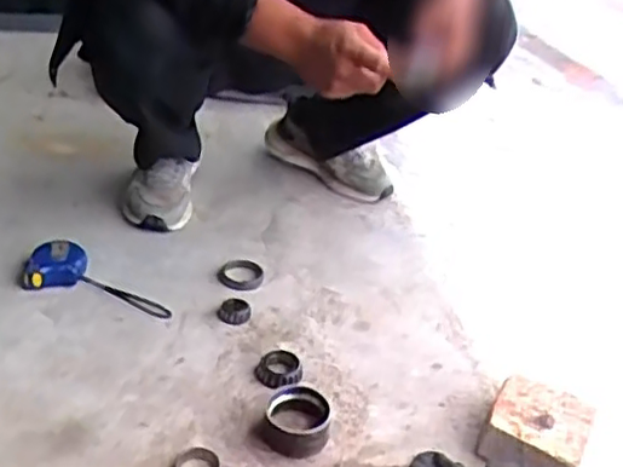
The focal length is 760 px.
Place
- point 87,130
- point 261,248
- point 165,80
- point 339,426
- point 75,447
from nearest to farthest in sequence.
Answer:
point 75,447 → point 339,426 → point 165,80 → point 261,248 → point 87,130

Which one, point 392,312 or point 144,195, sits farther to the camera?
point 144,195

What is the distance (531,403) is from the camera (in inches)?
35.51

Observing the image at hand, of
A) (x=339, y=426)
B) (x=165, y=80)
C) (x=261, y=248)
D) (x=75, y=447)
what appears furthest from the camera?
(x=261, y=248)

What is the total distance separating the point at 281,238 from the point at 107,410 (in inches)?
16.57

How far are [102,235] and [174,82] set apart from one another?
0.243 m

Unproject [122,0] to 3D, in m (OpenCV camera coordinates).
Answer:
(-0.217, -0.268, 0.867)

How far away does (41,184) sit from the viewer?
4.267 ft

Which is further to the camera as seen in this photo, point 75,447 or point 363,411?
point 363,411

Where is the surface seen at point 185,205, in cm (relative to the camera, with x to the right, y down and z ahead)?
(-19.2, -4.4, 115.8)

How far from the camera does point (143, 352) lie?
0.915m

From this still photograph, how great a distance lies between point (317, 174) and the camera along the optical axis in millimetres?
1298

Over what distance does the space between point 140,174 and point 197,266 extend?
7.10 inches

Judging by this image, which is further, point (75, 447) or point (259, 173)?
point (259, 173)

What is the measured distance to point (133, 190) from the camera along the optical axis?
3.923 feet

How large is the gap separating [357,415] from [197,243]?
14.09 inches

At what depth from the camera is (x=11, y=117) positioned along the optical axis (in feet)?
4.915

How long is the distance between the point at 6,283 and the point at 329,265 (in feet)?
1.525

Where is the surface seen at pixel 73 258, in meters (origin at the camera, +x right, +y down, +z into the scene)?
(-0.335, 0.035, 1.056)

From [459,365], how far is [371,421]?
16.6 centimetres

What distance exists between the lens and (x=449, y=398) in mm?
965

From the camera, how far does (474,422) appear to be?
926mm

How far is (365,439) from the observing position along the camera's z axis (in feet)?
2.915
